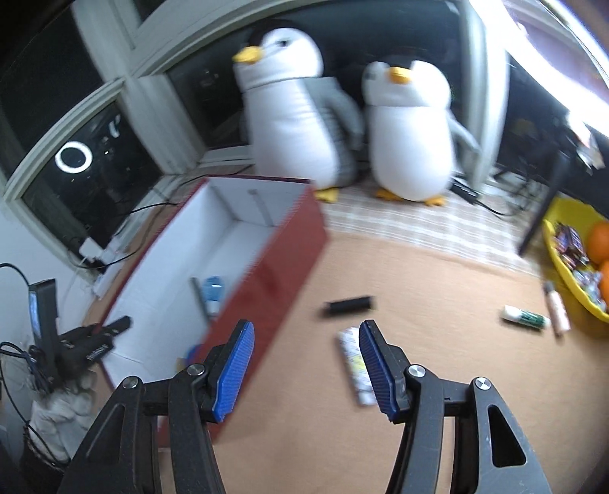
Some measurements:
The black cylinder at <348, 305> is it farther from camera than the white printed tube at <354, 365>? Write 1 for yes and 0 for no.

1

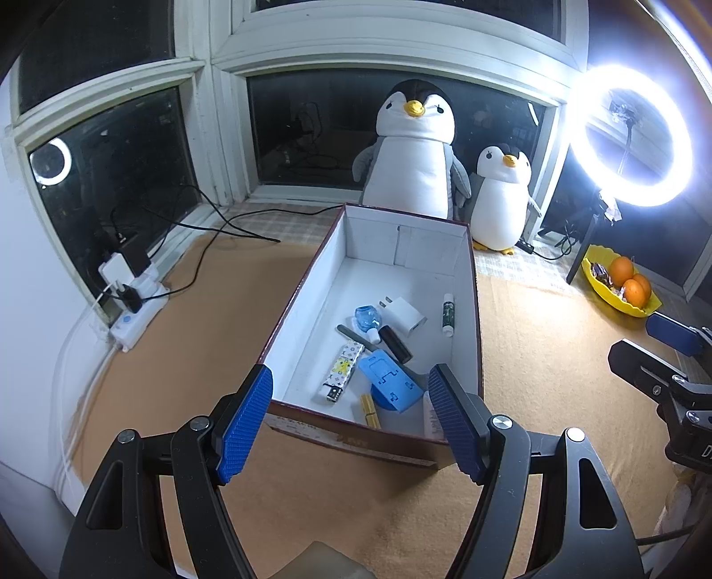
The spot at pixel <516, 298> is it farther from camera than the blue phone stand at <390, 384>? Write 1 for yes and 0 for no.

1

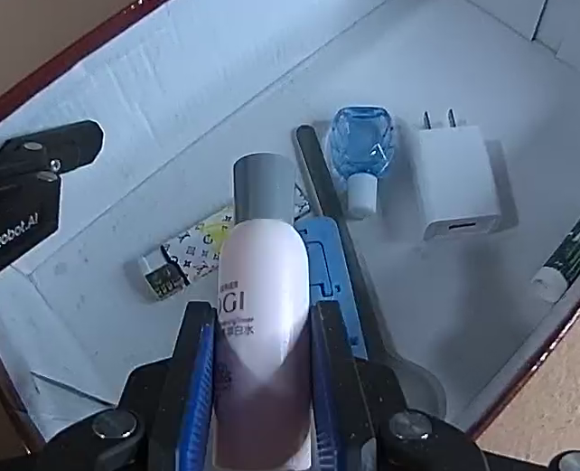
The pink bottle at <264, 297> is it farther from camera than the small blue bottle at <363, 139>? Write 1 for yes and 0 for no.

0

